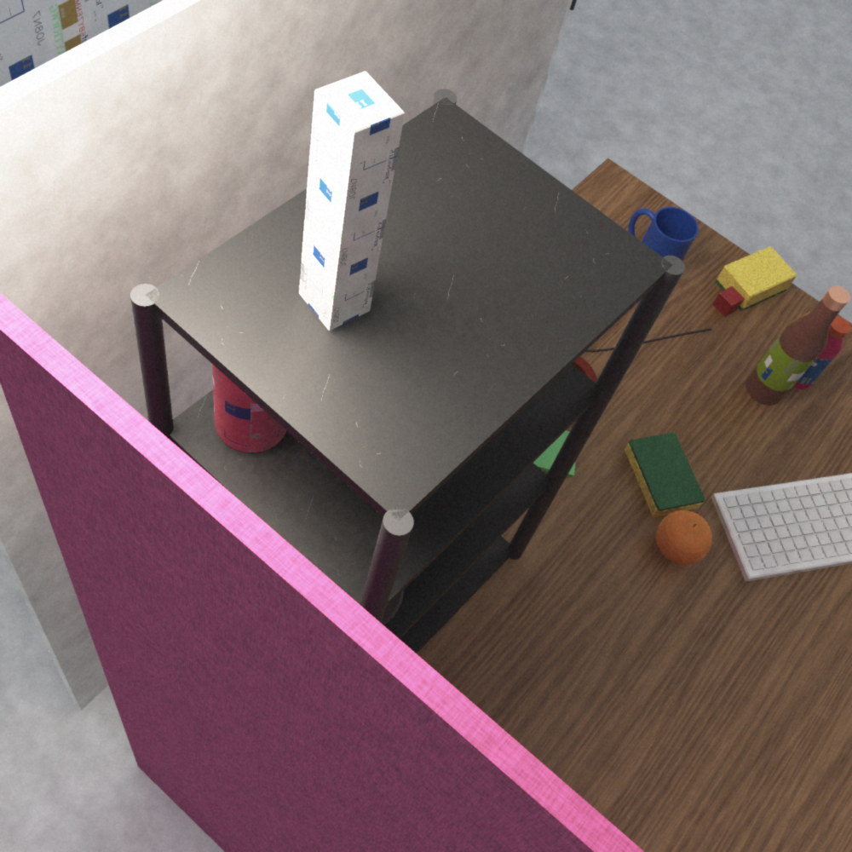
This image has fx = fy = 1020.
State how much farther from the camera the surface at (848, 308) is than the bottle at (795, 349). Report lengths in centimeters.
~135.9 centimetres
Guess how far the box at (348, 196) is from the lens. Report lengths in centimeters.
~64.2 centimetres
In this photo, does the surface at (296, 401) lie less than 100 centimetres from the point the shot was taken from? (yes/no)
yes
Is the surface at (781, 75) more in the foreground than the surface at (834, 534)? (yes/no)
no
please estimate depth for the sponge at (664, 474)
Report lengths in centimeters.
~141.5 centimetres
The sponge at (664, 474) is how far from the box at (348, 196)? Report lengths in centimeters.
~88.7 centimetres
